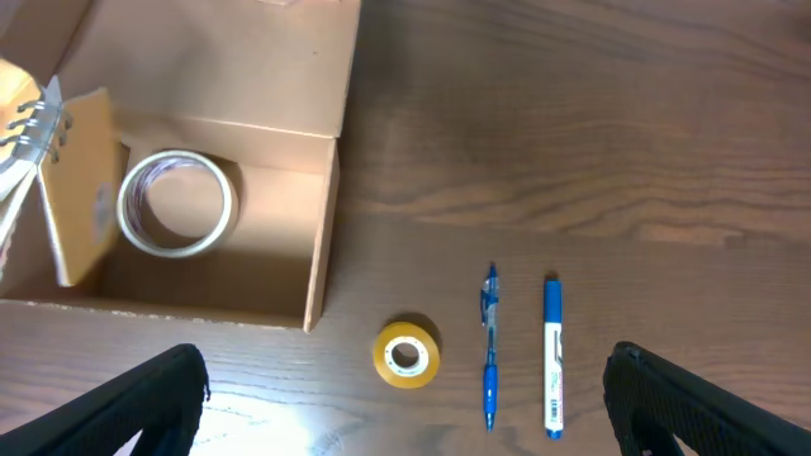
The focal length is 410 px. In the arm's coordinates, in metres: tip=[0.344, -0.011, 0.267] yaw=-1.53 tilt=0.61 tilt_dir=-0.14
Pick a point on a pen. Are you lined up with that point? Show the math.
Pen: at (488, 298)
Where the gripper would land, going straight down: (365, 315)
Error right in the image ≈ 0.113 m
Error up in the image ≈ 0.015 m
Image right, in the arm's axes = (cos(yaw), sin(yaw)) = (cos(-1.53), sin(-1.53)) = (0.041, -0.999)
Image up, in the arm's axes = (-sin(yaw), cos(yaw)) = (0.999, 0.041)
Move = error right × image right + error up × image up = 0.113 × (0.041, -0.999) + 0.015 × (0.999, 0.041) = (0.020, -0.112) m
Goal = tip + move = (0.344, -0.011) + (0.020, -0.112) = (0.364, -0.123) m
Length of the move = √(0.020² + (-0.112)²) = 0.114 m
Lined up (within 0.02 m)? 0.114 ≥ 0.02, so no
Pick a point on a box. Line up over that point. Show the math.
Box: at (221, 71)
Where the gripper would land, going straight down: (365, 315)
Error right in the image ≈ -0.109 m
Error up in the image ≈ 0.175 m
Image right, in the arm's axes = (cos(yaw), sin(yaw)) = (cos(-1.53), sin(-1.53)) = (0.041, -0.999)
Image up, in the arm's axes = (-sin(yaw), cos(yaw)) = (0.999, 0.041)
Move = error right × image right + error up × image up = -0.109 × (0.041, -0.999) + 0.175 × (0.999, 0.041) = (0.170, 0.116) m
Goal = tip + move = (0.344, -0.011) + (0.170, 0.116) = (0.514, 0.105) m
Length of the move = √(0.170² + 0.116²) = 0.206 m
Lined up before moving (within 0.02 m)? 0.206 ≥ 0.02, so no
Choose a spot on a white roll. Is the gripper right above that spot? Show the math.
White roll: at (167, 160)
Where the gripper would land, going straight down: (365, 315)
Error right in the image ≈ -0.172 m
Error up in the image ≈ 0.131 m
Image right, in the arm's axes = (cos(yaw), sin(yaw)) = (cos(-1.53), sin(-1.53)) = (0.041, -0.999)
Image up, in the arm's axes = (-sin(yaw), cos(yaw)) = (0.999, 0.041)
Move = error right × image right + error up × image up = -0.172 × (0.041, -0.999) + 0.131 × (0.999, 0.041) = (0.124, 0.177) m
Goal = tip + move = (0.344, -0.011) + (0.124, 0.177) = (0.468, 0.166) m
Length of the move = √(0.124² + 0.177²) = 0.216 m
Lined up (within 0.02 m)? 0.216 ≥ 0.02, so no
